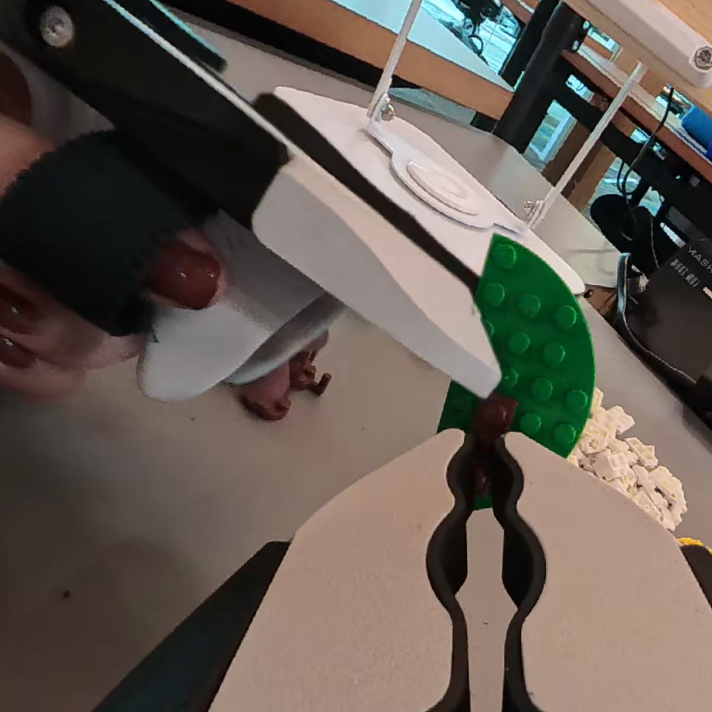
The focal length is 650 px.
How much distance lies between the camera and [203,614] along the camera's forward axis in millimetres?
84

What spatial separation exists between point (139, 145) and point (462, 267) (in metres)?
0.066

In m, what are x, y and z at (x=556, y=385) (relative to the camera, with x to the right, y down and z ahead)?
(0.044, 0.007, 0.137)

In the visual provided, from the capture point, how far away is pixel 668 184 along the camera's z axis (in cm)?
174.1

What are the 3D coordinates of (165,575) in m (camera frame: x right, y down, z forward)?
(-0.048, 0.059, 0.174)

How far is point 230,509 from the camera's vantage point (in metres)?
0.200

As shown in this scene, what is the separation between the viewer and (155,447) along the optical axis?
0.683ft

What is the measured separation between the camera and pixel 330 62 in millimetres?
645

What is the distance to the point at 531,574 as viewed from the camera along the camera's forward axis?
0.084m

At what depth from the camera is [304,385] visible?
0.846ft

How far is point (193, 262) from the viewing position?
0.432 ft

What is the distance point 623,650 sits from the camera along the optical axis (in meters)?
0.068

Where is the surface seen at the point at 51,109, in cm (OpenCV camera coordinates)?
(-5.2, -4.2, 14.3)
